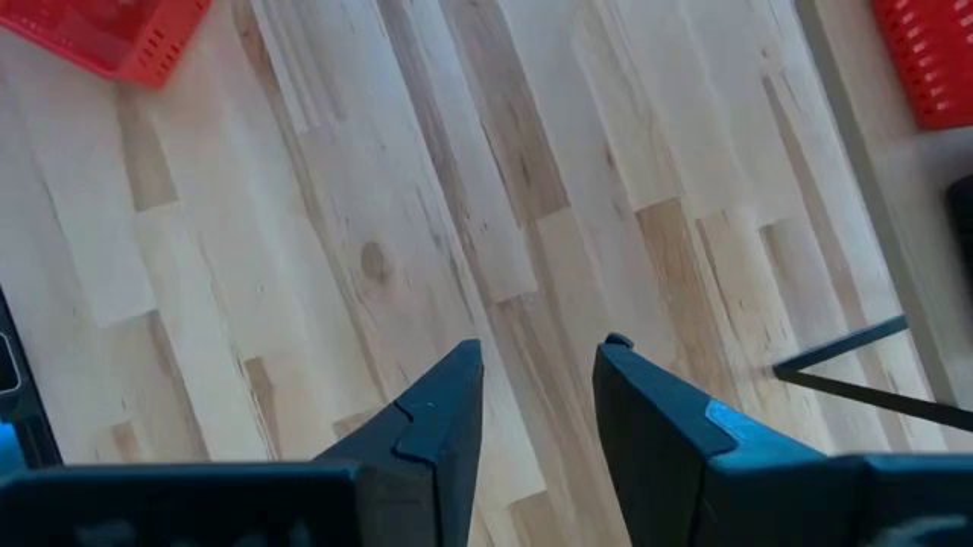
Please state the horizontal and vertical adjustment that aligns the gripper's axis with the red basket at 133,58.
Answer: Jog 23.3 cm to the left and 7.5 cm up.
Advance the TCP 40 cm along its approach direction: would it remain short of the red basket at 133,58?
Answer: No
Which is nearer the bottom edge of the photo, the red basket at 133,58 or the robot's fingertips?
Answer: The robot's fingertips are nearer the bottom of the photo than the red basket at 133,58.
